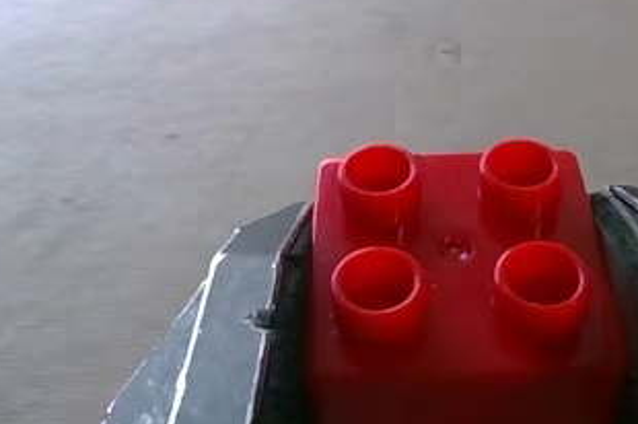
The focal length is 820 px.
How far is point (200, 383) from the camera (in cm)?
6.3
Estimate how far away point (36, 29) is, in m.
0.175
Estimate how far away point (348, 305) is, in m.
0.071
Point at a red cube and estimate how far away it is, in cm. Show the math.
Position in the image: (457, 342)
Endpoints: (310, 350), (623, 339)
Span in pixels = sqrt((623 - 310)**2 + (350 - 339)**2) = 313 px
Real span ~ 2.8 cm
Depth = focal length * real span / span in pixels = 820 * 2.8 / 313 = 7.3 cm
